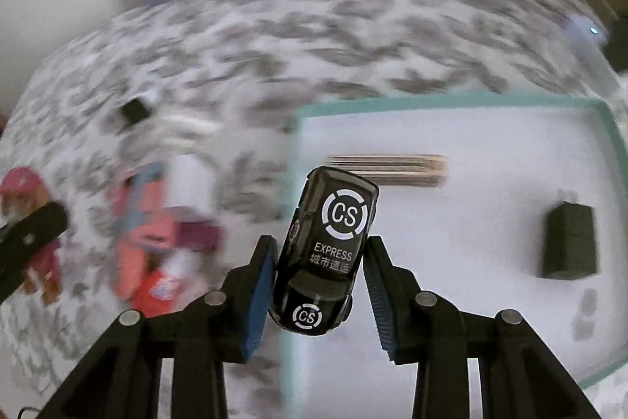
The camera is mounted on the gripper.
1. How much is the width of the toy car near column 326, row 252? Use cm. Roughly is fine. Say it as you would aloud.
Three centimetres
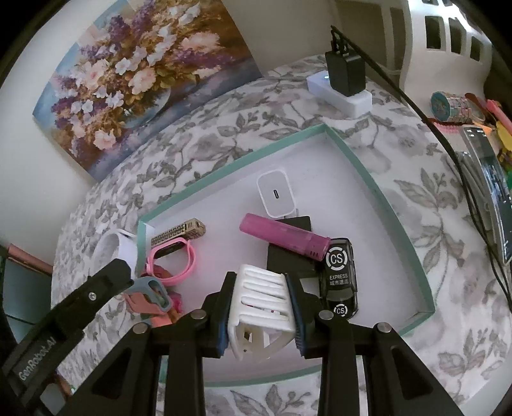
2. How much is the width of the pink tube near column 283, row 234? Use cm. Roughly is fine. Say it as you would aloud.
Two centimetres
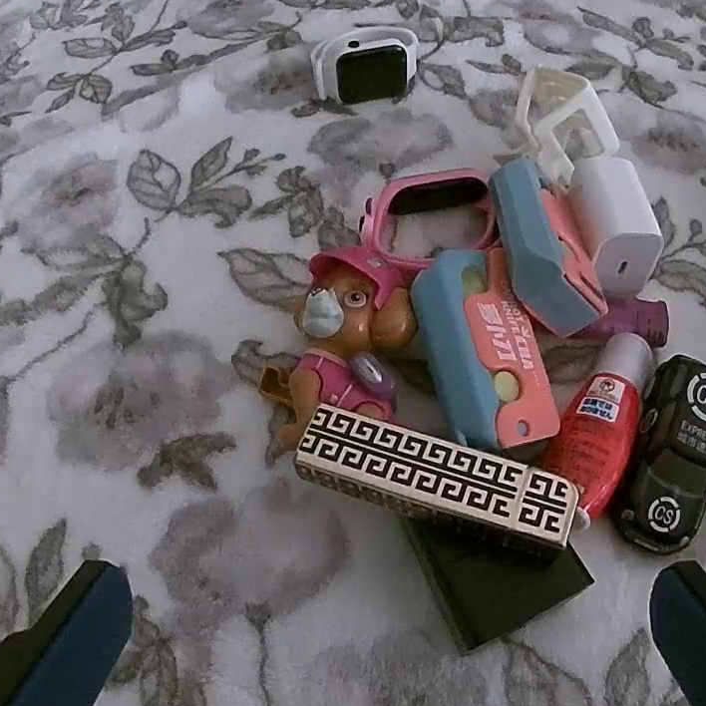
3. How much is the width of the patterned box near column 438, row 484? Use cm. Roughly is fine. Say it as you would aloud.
Two centimetres
